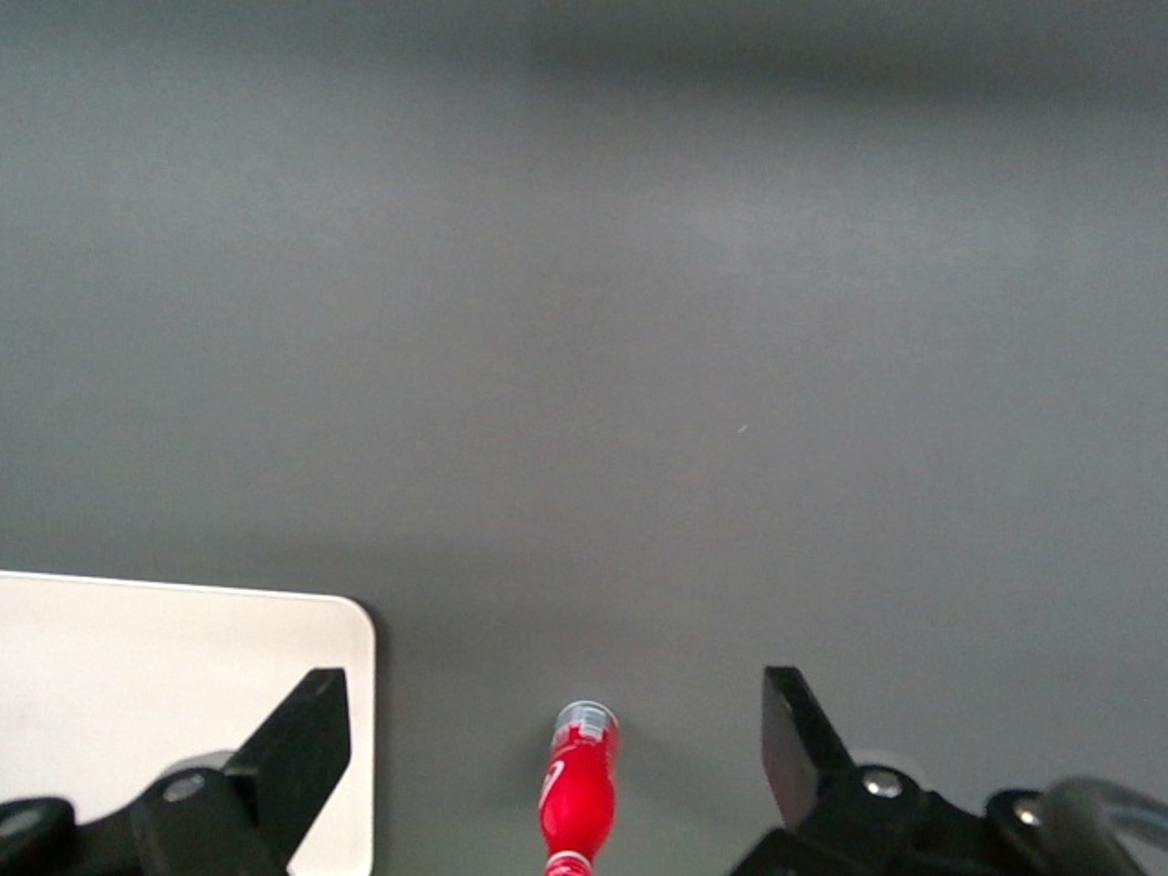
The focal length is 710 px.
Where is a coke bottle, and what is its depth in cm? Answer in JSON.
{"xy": [581, 789], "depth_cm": 46.7}
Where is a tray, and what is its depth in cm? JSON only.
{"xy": [165, 705], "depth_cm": 59.2}
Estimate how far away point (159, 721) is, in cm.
59.2
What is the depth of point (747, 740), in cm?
57.9
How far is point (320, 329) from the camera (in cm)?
55.6
